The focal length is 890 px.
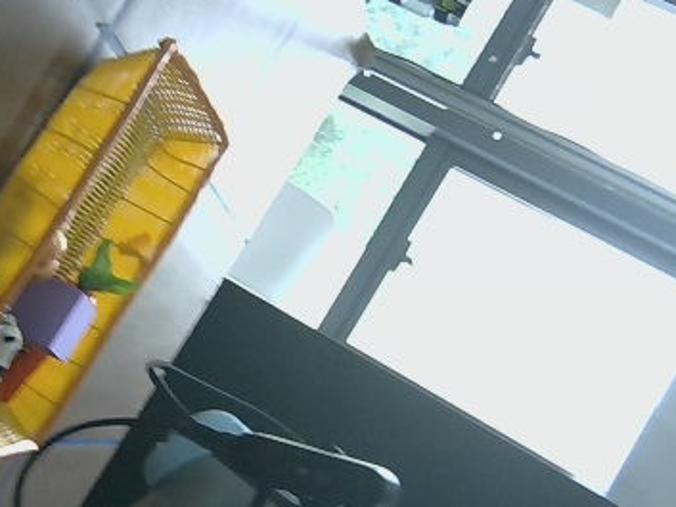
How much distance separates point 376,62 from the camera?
1583 mm

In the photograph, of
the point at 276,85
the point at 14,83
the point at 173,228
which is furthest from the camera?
the point at 276,85

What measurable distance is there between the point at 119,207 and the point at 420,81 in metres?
0.77

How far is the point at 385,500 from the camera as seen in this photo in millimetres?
484

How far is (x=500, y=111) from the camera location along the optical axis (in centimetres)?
153.3

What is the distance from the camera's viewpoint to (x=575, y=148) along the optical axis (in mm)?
1520

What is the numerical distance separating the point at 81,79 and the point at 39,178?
0.327 ft

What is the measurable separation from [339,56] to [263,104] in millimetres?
295

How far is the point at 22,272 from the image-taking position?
2.189 ft

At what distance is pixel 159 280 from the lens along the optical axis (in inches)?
47.94

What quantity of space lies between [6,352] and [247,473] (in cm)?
32.4

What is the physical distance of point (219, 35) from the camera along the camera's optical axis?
3.200 ft

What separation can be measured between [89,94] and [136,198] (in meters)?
0.24

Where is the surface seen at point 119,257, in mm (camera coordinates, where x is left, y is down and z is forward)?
(233, 4, 934)

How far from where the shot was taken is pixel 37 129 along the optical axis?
2.346 ft

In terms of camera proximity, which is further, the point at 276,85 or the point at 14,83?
the point at 276,85

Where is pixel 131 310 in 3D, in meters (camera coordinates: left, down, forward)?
(0.276, 0.077, 1.171)

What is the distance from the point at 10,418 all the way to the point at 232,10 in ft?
1.63

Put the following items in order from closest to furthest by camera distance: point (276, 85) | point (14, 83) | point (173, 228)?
point (14, 83), point (173, 228), point (276, 85)

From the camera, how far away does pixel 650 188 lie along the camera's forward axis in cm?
150.3

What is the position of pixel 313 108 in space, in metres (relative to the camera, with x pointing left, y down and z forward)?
(0.042, -0.242, 1.496)
